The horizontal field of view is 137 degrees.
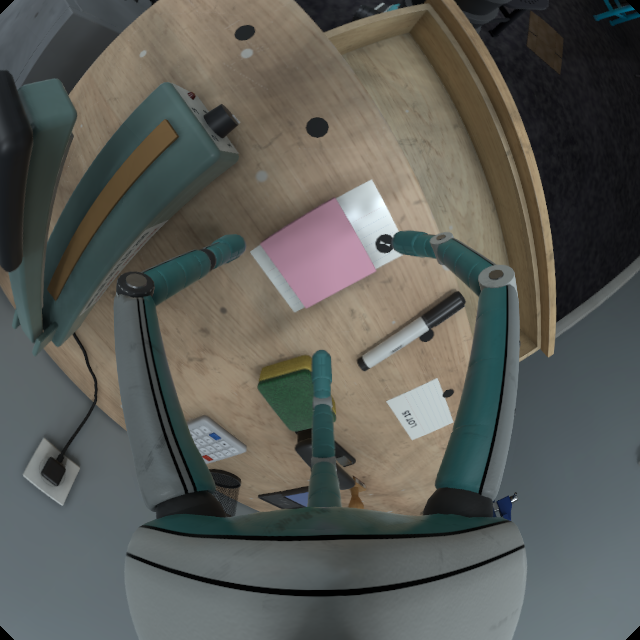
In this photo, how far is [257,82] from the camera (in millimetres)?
154

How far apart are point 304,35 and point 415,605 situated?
0.955 ft

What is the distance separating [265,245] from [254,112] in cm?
12.0

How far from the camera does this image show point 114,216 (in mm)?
152

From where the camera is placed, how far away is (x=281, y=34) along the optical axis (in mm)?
129

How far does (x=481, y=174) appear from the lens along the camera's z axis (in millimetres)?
324

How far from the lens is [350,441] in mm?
394

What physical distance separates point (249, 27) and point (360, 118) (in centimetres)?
13.6

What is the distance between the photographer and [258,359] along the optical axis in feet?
0.99

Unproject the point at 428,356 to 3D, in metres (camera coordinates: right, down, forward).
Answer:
(0.132, 0.044, 0.304)

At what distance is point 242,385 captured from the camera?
0.33 metres

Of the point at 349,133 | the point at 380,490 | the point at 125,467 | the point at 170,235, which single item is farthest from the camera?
the point at 380,490

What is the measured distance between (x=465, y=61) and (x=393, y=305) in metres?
0.33

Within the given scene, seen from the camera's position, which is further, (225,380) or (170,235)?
(225,380)

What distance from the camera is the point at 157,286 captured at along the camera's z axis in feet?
0.28

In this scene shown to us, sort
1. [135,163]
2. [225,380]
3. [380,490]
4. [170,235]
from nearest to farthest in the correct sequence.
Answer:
[135,163] → [170,235] → [225,380] → [380,490]

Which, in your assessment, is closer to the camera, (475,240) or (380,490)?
(475,240)

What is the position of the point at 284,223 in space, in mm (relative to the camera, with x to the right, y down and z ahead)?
(-31, -85, 223)

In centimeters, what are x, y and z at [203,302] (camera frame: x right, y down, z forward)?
(-12.3, -1.8, 26.2)

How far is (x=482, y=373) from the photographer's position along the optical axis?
56 millimetres

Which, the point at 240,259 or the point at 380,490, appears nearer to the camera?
the point at 240,259

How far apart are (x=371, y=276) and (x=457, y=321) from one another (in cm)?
12.0

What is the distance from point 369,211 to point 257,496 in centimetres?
63.7
